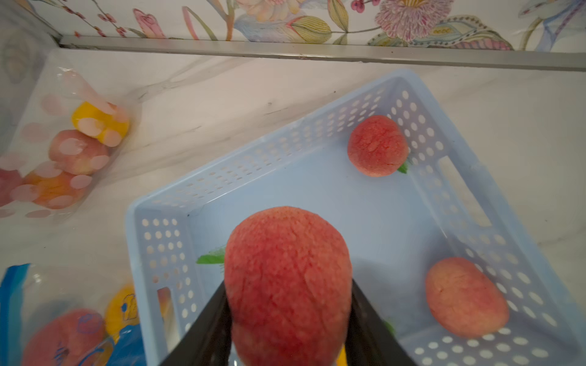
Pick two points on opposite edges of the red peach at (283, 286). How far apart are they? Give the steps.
True span ~ 4.7 cm
Edges: (225, 286), (351, 286)
Apparent span = 351 - 225 = 126 px
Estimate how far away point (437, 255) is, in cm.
23.2
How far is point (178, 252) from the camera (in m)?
0.264
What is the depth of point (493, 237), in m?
0.180
